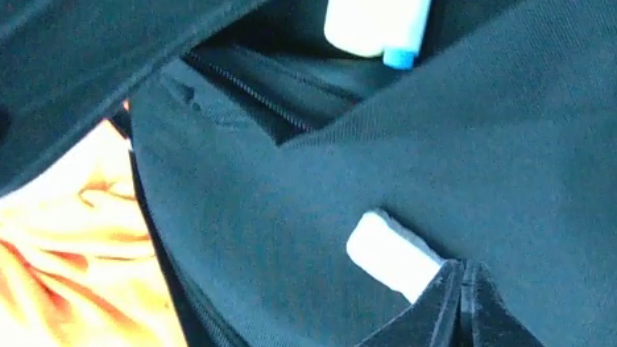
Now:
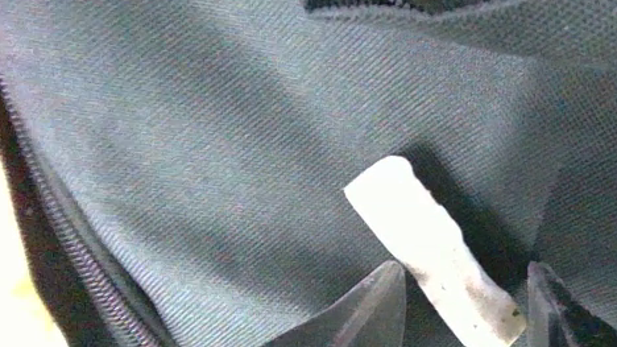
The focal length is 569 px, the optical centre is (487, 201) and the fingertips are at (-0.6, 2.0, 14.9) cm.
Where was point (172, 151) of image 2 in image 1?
[241, 254]
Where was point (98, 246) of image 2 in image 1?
[221, 320]
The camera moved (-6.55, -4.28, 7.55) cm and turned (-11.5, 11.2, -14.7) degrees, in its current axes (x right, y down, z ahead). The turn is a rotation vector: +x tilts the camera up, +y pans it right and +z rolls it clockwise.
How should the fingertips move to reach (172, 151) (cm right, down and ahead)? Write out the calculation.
Same point in image 1: (241, 254)
Lens distortion: small
Corrected for the turn = (241, 254) rotated by (11.5, -11.2, 14.7) degrees = (100, 51)
Parallax in y = 51 - 151 = -100 px
Pixels from centre = 51 - 201 = -150 px
Depth = (focal length * move down - pixels from centre * move ahead) / parallax = (569 * (-4.28) - (-150) * 7.55) / (-100) = (-2435.32 - (-1132.5)) / (-100) = -1302.82 / (-100) = 13.0 cm
Right of the camera = (x - centre x) * depth / focal length = (172 - 487) * 13.0 / 569 = -7.2 cm
Down from the camera = (y - centre y) * depth / focal length = (151 - 201) * 13.0 / 569 = -1.1 cm
From the fingertips = (right, down, depth) - fingertips = (-7.2, -1.1, 13.0) - (-0.6, 2.0, 14.9) = (-6.6, -3.1, -1.9) cm
Would closing now pinch that exact spot? no
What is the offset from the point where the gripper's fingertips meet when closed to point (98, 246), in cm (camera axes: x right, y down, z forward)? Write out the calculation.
Same point in image 1: (221, 320)
Lens distortion: small
Corrected for the turn = (221, 320) rotated by (11.5, -11.2, 14.7) degrees = (64, 118)
Parallax in y = 118 - 246 = -128 px
Pixels from centre = 118 - 201 = -83 px
Depth = (focal length * move down - pixels from centre * move ahead) / parallax = (569 * (-4.28) - (-83) * 7.55) / (-128) = (-2435.32 - (-626.65)) / (-128) = -1808.67 / (-128) = 14.1 cm
Right of the camera ≈ -9.8 cm
Down from the camera ≈ 1.1 cm
From the fingertips = (right, down, depth) - fingertips = (-9.8, 1.1, 14.1) - (-0.6, 2.0, 14.9) = (-9.2, -0.9, -0.8) cm
Would closing now pinch that exact spot? no
